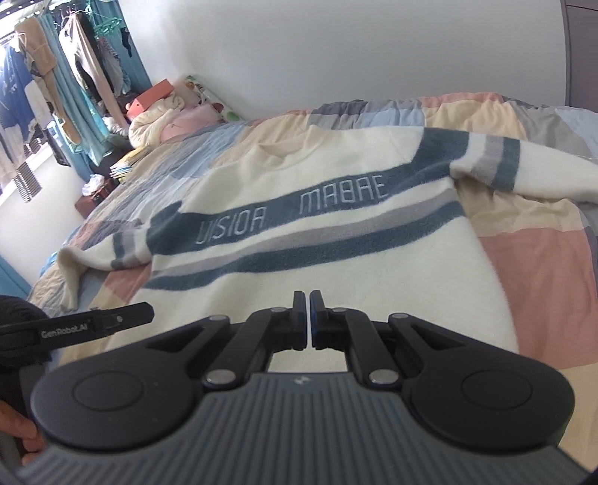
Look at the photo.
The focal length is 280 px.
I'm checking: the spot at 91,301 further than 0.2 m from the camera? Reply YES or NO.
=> YES
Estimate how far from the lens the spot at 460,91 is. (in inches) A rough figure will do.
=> 50 in
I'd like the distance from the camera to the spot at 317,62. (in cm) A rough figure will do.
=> 148 cm
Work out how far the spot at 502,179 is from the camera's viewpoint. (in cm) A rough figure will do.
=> 31 cm
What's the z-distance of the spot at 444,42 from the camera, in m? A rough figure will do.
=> 1.12 m
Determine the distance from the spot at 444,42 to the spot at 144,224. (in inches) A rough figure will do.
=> 64 in
